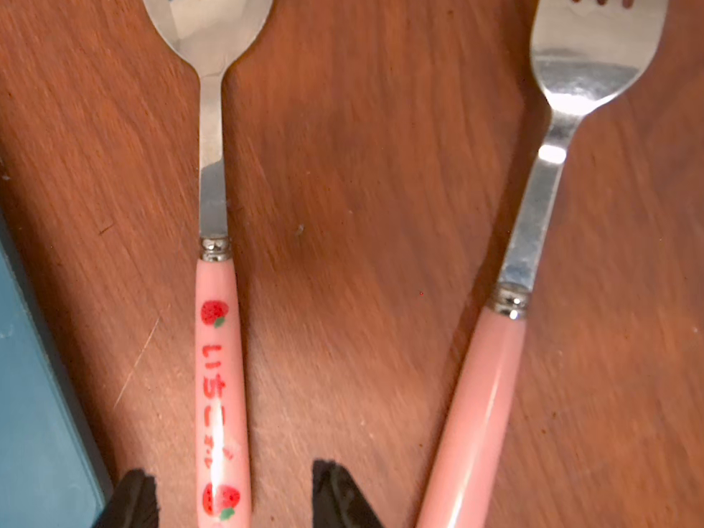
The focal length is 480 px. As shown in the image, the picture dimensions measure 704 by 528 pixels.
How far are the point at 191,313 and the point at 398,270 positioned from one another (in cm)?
5.7

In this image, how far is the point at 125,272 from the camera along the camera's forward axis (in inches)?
4.99

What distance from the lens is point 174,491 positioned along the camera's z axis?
0.466 ft

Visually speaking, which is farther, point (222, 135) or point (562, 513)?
point (562, 513)

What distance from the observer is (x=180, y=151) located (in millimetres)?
121

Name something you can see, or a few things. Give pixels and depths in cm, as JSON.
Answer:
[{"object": "pink spoon", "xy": [215, 173], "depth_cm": 11.7}]

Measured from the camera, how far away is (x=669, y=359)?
0.455 feet

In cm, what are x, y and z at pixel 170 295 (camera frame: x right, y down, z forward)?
(-5.1, 0.8, 12.9)

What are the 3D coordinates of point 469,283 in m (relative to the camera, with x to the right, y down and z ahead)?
(0.027, 0.004, 0.132)

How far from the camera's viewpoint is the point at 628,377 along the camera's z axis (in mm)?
139

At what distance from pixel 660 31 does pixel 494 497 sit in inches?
4.43

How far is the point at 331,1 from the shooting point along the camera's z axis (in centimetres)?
11.5

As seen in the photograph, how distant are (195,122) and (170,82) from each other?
1.2 cm

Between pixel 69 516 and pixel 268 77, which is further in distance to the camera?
pixel 69 516

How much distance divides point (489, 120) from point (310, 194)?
0.045 m

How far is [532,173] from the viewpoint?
121 mm

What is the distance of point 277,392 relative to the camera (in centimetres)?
13.6
